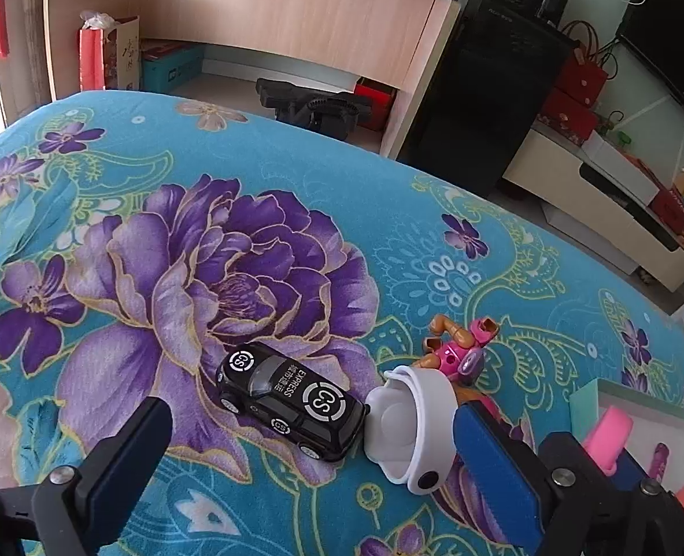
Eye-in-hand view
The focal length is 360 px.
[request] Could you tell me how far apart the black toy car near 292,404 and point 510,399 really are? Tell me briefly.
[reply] Roughly 15.1 cm in a straight line.
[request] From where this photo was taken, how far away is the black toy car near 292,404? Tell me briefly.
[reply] Roughly 14.1 cm from the viewpoint.
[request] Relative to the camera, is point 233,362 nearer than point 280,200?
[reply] Yes
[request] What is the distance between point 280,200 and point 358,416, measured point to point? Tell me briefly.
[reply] It comes to 16.7 cm.
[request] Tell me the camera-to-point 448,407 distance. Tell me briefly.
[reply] Around 13.9 cm.
